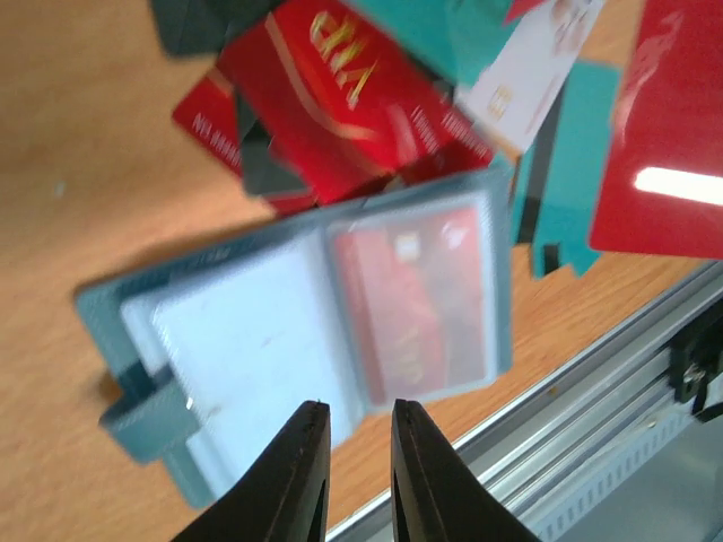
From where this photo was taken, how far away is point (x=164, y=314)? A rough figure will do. 0.13 m
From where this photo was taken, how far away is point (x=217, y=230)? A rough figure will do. 0.15 m
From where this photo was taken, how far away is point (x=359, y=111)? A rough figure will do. 0.16 m
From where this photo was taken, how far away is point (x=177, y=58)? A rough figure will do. 0.13 m
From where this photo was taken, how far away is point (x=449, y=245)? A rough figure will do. 0.17 m
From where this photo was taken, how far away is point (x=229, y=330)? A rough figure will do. 0.14 m
